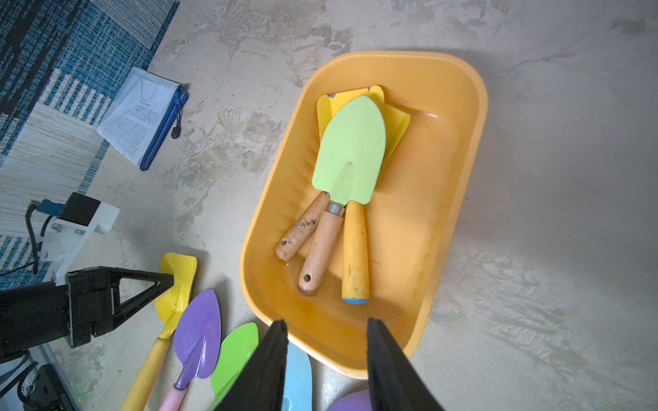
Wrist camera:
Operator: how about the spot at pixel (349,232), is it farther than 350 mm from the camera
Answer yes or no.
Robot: No.
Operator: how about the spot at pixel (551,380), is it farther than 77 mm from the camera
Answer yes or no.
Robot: Yes.
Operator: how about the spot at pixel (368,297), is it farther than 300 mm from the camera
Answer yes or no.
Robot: No.
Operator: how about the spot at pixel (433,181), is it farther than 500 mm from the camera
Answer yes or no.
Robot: No.
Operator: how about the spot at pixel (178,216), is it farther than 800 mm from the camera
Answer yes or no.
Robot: No.
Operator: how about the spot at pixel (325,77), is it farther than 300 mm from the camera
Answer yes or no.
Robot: No.
